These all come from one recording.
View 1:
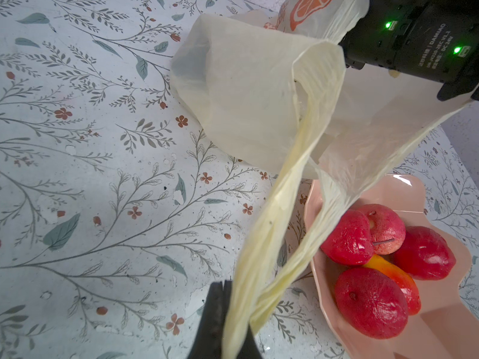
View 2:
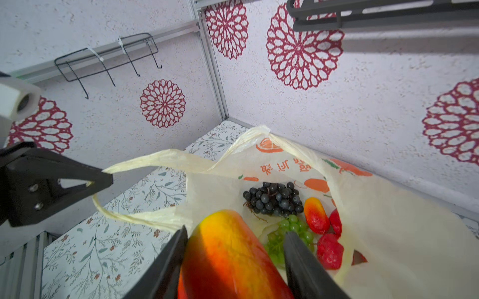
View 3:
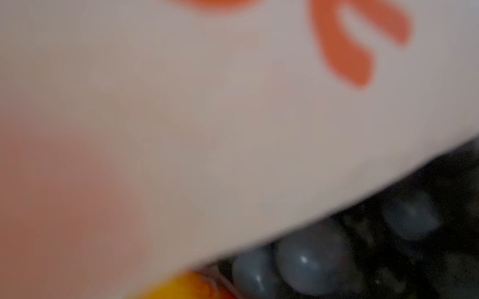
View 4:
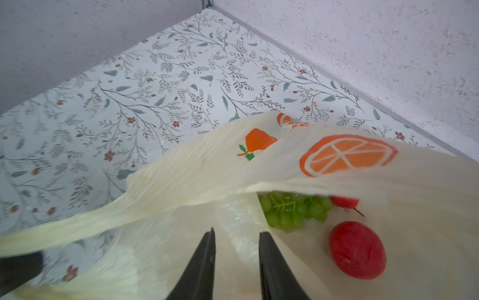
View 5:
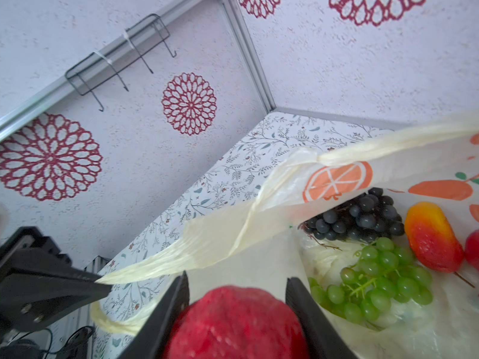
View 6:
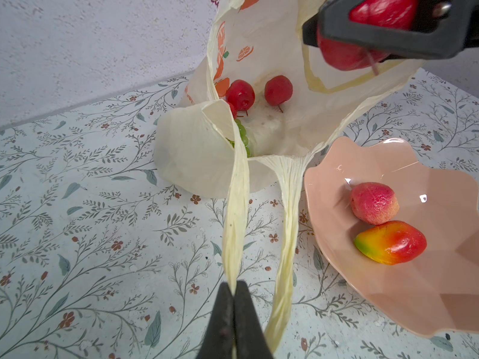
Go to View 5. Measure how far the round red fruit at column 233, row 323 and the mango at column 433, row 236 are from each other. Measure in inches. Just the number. 11
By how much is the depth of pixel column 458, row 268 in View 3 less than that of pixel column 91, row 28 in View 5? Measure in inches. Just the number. 14
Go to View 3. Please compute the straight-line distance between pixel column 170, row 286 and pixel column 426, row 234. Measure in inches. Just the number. 3
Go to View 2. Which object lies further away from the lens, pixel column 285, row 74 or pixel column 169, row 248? pixel column 285, row 74
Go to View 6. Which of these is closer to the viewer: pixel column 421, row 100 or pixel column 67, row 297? pixel column 67, row 297
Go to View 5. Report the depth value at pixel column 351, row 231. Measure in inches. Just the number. 11
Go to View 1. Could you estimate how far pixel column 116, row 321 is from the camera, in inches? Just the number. 6
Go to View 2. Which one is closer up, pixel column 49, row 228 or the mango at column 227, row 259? mango at column 227, row 259
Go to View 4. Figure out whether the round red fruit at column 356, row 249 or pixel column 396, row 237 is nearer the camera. round red fruit at column 356, row 249
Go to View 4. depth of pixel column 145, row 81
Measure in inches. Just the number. 15
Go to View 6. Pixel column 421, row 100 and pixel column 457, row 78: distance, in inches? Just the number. 8
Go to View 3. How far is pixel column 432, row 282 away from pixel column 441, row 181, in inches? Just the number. 1
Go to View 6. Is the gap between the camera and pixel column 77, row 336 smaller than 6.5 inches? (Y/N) N
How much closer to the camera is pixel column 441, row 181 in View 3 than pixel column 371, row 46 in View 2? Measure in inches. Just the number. 10
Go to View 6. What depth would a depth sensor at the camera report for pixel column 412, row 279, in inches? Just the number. 10
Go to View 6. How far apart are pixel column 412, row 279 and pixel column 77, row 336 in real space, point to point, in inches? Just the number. 16
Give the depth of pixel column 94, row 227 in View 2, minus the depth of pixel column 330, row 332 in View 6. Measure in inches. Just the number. 10
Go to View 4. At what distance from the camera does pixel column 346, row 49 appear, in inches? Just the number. 15
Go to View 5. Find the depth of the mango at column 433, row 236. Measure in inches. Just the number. 9
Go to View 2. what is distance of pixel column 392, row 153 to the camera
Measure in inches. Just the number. 16
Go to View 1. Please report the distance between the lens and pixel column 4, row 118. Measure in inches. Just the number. 7
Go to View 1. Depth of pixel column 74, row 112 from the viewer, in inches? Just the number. 8
